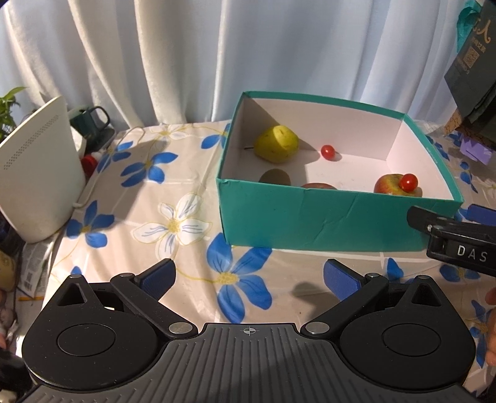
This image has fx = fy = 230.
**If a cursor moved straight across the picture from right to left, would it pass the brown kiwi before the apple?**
no

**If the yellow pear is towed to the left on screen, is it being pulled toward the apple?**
no

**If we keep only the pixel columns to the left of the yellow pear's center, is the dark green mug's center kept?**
yes

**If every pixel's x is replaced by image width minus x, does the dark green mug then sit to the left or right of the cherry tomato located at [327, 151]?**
right

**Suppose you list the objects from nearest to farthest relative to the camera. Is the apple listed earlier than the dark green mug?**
yes

